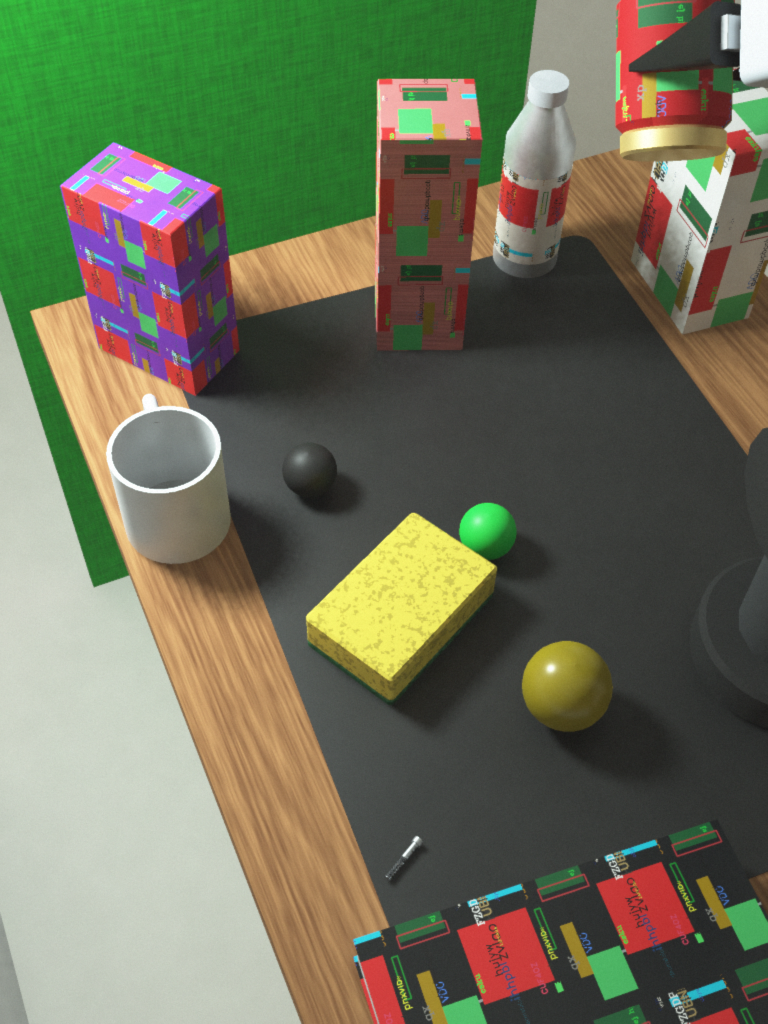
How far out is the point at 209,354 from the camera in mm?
944

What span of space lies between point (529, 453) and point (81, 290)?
623 mm

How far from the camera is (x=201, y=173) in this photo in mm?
1273

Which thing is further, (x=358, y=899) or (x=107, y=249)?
(x=107, y=249)

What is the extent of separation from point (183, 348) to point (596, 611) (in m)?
0.361

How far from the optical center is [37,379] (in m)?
1.393

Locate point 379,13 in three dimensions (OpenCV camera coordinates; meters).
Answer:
(-0.004, -0.497, 1.218)

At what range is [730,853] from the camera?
0.705m

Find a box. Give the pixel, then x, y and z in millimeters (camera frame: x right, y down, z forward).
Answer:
(710, 224), at (246, -216, 919)

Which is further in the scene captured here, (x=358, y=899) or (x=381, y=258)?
(x=381, y=258)

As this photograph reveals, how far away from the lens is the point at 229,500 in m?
0.893

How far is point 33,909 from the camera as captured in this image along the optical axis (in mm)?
1453

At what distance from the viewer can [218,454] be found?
815 mm

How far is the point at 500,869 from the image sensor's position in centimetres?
73.0

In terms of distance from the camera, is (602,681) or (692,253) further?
(692,253)

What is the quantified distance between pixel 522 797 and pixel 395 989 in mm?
152

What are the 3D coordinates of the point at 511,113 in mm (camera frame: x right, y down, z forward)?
(145, -453, 1388)

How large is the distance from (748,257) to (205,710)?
0.544 m

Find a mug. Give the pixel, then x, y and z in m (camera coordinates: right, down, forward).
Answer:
(168,463), at (-0.156, -0.035, 0.883)
